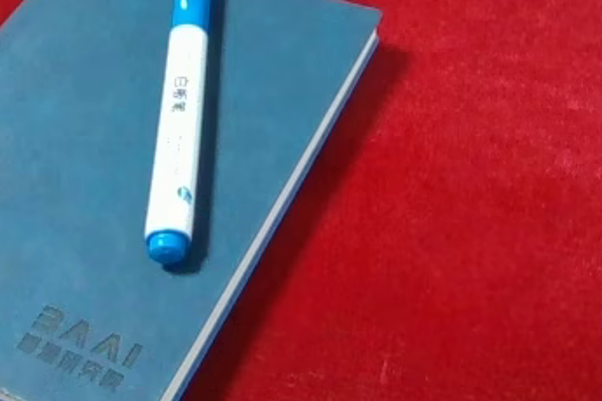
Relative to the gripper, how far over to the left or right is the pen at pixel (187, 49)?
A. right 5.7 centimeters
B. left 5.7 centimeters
B
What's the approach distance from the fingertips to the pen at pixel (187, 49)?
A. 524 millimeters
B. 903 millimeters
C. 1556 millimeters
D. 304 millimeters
D
